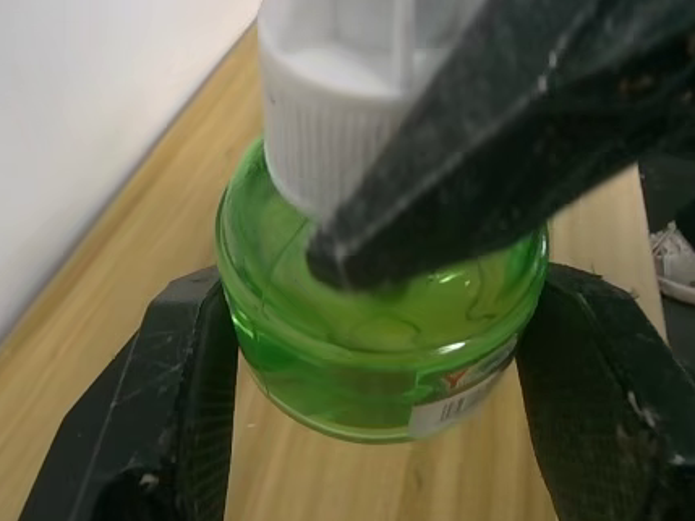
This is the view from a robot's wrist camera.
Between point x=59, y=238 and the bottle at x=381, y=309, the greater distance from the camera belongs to point x=59, y=238.
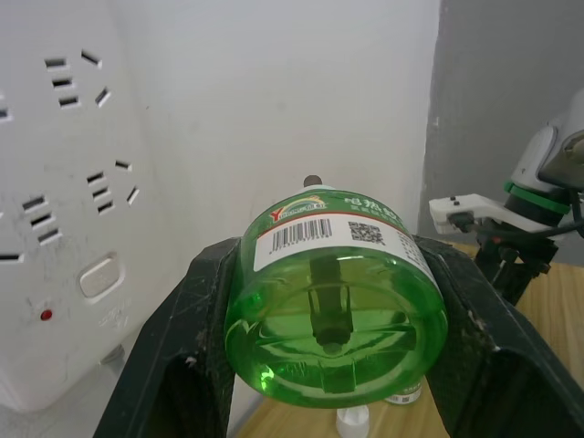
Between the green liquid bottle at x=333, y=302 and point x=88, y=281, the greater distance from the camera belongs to point x=88, y=281.
